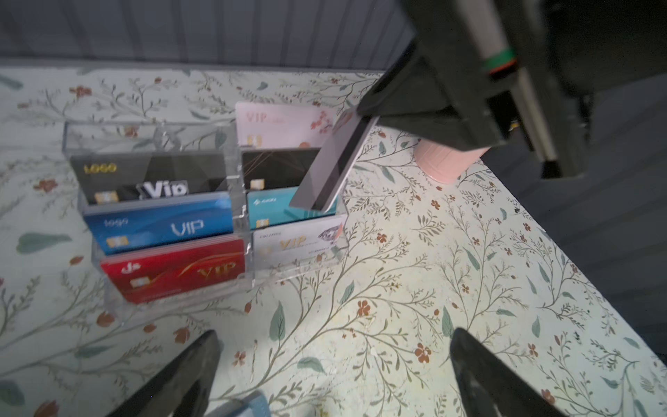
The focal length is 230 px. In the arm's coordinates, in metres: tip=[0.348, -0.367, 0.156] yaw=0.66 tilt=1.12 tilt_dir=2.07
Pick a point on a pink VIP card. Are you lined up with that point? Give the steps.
Pink VIP card: at (272, 126)
Where the gripper would land if it went straight down: (281, 371)
Error right in the picture ≈ -0.042 m
Error up in the picture ≈ 0.161 m
Picture right, in the arm's axes = (cos(yaw), sin(yaw)) = (cos(0.66), sin(0.66)) = (0.790, 0.613)
Picture up, in the arm's axes = (-sin(yaw), cos(yaw)) = (-0.613, 0.790)
Move = error right × picture right + error up × picture up = -0.042 × (0.790, 0.613) + 0.161 × (-0.613, 0.790) = (-0.132, 0.101) m
Target = tip + move = (0.348, -0.367) + (-0.132, 0.101) = (0.216, -0.266) m
Length of the move = √((-0.132)² + 0.101²) = 0.166 m
Lined up (within 0.02 m)? 0.166 ≥ 0.02, so no
